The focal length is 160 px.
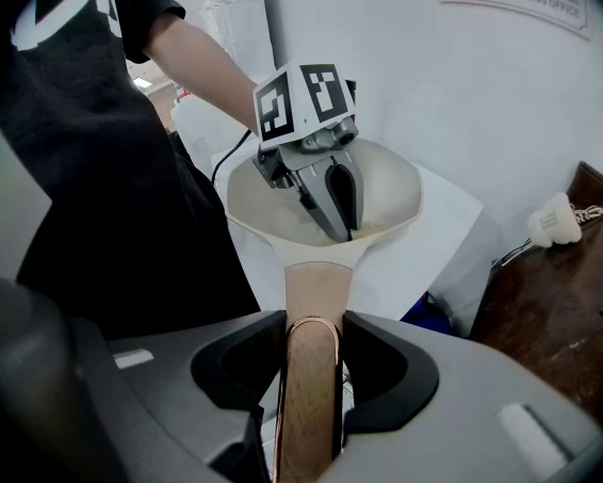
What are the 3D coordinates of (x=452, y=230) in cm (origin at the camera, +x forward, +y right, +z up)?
(18.1, 22.4, 1.4)

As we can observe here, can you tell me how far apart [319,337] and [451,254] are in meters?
0.205

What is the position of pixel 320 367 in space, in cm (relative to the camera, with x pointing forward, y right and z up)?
(7.7, 0.9, -7.1)

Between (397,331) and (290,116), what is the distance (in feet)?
0.503

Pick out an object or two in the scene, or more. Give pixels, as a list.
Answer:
- wooden handle (308, 395)
- pan (391, 190)

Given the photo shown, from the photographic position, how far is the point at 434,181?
244 millimetres

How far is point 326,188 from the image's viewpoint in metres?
0.164

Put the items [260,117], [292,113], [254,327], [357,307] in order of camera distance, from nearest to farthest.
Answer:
[254,327], [292,113], [260,117], [357,307]

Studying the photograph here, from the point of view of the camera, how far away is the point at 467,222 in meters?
0.182

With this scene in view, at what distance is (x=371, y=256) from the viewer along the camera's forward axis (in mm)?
187

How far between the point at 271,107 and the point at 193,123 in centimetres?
61.5

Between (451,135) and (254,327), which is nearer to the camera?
(254,327)

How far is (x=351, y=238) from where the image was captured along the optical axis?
185 millimetres

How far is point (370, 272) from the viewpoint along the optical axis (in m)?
0.176

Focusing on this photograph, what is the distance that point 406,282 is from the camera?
0.158 metres

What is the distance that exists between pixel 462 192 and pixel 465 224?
9.4cm

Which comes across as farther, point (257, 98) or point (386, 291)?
point (386, 291)

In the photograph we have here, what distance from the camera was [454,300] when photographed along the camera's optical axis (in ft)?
0.982
